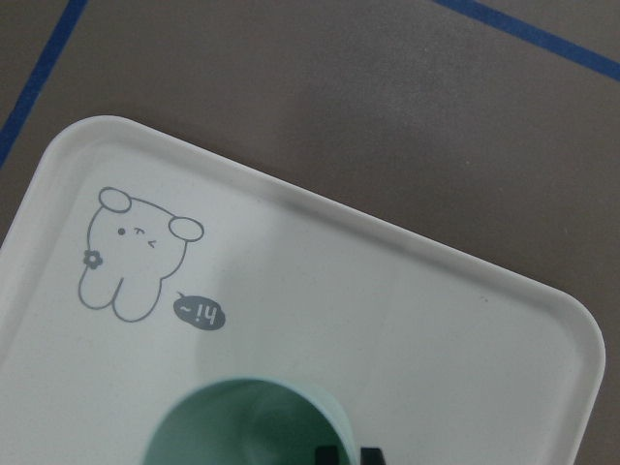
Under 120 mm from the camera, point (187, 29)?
No.
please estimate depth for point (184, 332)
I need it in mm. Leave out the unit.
237
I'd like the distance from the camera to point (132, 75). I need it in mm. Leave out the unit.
250
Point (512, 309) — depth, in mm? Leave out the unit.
240
